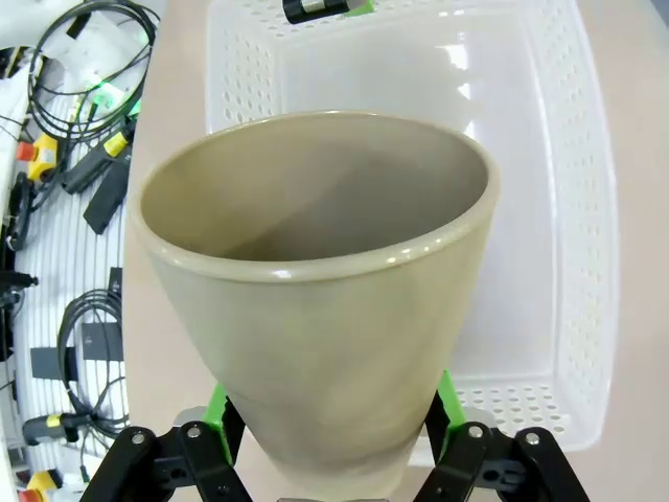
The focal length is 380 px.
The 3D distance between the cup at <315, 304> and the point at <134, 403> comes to 35.1 centimetres.
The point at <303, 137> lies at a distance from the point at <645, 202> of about 28.8 centimetres.
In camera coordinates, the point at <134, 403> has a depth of 32.2 centimetres.
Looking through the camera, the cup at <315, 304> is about 6.1 centimetres away.
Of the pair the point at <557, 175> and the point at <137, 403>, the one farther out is the point at <137, 403>.
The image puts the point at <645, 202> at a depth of 23.2 centimetres.
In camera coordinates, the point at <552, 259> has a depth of 24.9 centimetres.
